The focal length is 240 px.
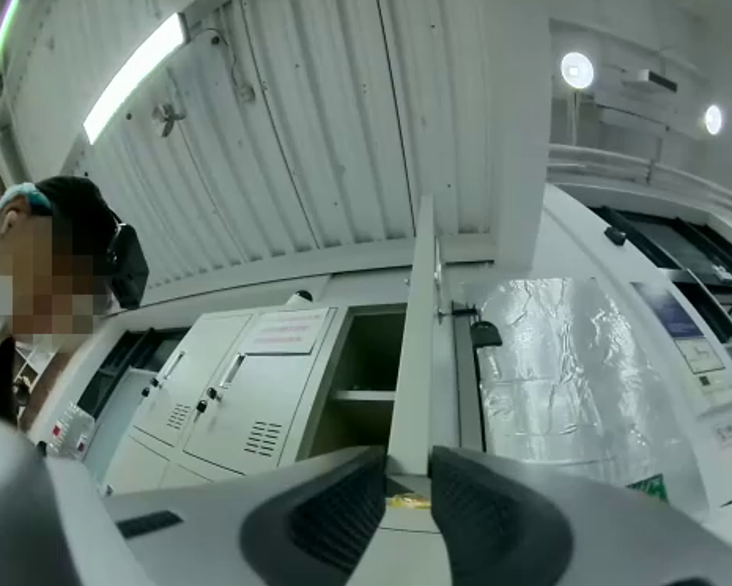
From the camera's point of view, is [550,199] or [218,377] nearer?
[218,377]

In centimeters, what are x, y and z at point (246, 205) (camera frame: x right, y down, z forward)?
(-90.5, -66.7, 173.4)

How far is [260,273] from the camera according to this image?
1.93m

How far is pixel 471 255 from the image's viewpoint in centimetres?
138.2

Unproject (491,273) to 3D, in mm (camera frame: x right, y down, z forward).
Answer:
(763, -139, 1333)

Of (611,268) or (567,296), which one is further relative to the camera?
(611,268)

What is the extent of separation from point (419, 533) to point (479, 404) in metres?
0.22

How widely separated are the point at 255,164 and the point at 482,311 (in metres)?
1.70

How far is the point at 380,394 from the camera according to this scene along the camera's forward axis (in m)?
0.45

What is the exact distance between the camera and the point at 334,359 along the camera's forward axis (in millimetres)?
506

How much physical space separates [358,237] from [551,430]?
1.62 meters

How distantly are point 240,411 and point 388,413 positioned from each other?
1.025 feet

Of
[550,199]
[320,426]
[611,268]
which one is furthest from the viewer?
[550,199]

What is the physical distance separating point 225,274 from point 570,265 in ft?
9.04

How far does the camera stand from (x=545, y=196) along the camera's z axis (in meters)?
2.24

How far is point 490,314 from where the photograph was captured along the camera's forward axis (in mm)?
521

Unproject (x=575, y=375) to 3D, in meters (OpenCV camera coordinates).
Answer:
(0.406, 0.152, 0.336)

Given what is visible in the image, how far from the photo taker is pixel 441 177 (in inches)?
53.19

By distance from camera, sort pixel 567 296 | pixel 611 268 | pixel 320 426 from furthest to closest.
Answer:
pixel 611 268 → pixel 567 296 → pixel 320 426

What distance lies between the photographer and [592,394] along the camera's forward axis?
0.29m

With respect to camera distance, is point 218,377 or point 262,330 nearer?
point 218,377

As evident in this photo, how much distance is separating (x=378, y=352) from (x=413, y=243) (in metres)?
1.09

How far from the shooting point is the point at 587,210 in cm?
179.2
